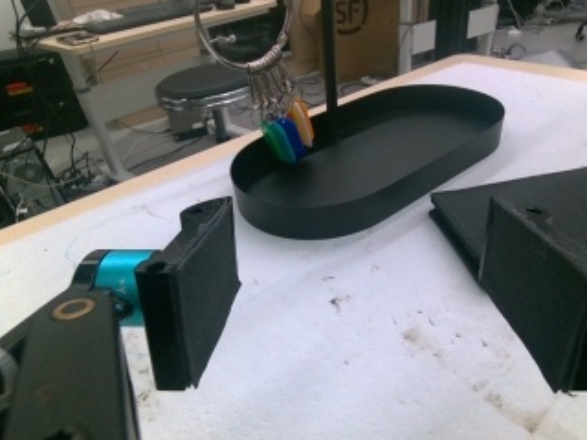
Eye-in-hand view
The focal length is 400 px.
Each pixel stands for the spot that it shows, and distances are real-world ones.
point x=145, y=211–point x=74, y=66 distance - 141 cm
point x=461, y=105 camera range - 44 cm
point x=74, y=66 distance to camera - 149 cm
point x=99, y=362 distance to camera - 6 cm
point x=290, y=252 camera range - 29 cm
